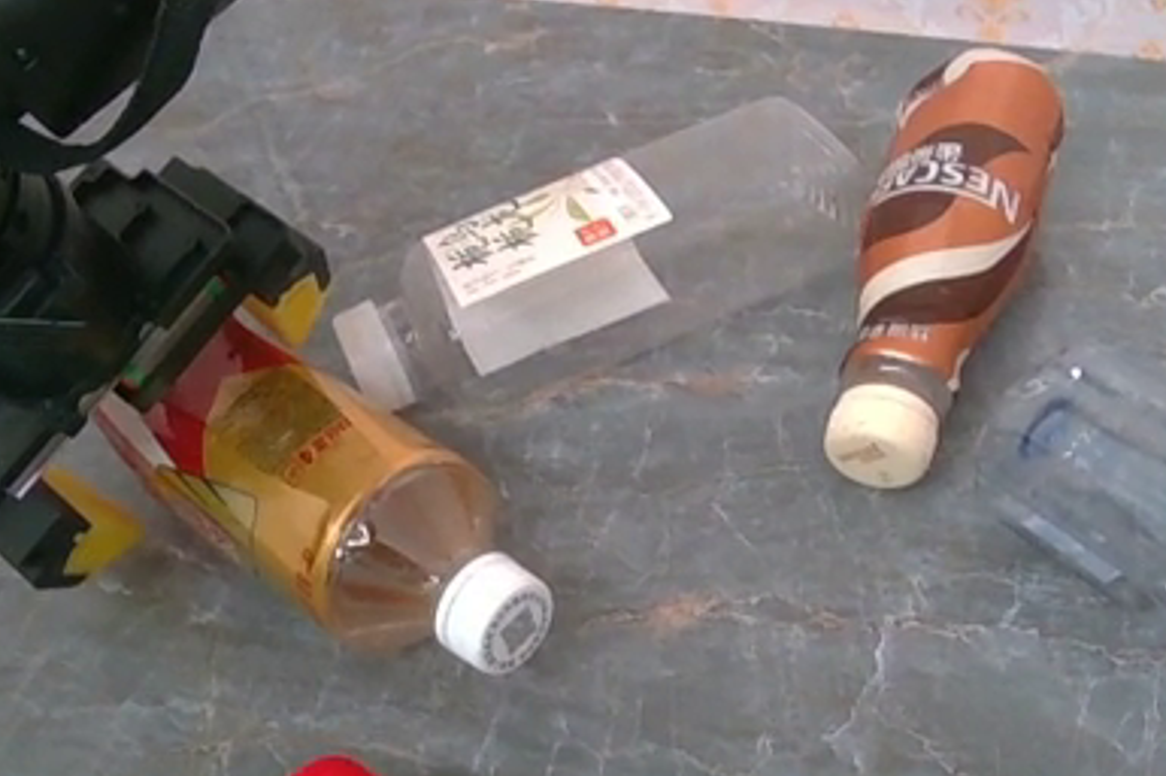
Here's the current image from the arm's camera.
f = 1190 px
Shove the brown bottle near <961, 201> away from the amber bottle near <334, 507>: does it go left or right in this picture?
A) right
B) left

A

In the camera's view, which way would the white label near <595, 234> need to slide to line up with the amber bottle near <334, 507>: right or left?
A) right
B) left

B

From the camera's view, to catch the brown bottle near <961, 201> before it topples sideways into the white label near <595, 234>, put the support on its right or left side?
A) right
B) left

B

